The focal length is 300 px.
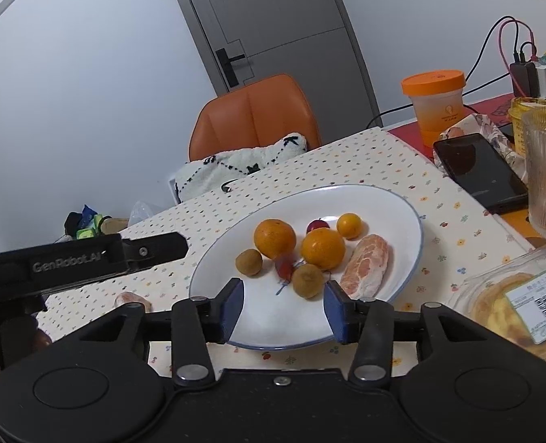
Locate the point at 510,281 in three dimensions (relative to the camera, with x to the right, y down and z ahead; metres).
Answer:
(0.134, 0.035, 0.130)

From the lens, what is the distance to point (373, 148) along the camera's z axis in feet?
1.558

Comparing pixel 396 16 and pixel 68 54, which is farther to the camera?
pixel 68 54

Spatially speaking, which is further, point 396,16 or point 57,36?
point 57,36

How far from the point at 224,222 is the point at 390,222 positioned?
0.855ft

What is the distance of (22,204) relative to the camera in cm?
176.6

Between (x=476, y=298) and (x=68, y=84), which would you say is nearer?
(x=476, y=298)

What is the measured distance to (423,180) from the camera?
32.4 centimetres

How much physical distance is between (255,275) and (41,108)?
2.115 meters

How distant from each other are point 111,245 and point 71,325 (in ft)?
1.123

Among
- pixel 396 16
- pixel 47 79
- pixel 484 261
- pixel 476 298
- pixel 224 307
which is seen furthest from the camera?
pixel 47 79

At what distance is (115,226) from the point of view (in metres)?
1.719

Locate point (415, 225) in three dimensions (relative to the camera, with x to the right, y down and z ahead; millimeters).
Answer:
(110, 3, 216)

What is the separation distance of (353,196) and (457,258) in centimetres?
12.5

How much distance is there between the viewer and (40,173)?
1.684 meters

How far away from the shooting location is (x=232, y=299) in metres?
0.115

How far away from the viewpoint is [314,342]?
0.163 m

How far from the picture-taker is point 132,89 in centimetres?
154.0

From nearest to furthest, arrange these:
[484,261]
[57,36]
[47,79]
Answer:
1. [484,261]
2. [57,36]
3. [47,79]

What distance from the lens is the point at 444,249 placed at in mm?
228

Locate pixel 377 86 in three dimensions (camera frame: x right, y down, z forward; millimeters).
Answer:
(603, -783, 1558)

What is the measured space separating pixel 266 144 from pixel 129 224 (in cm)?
108.2

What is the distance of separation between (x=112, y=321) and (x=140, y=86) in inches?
72.28
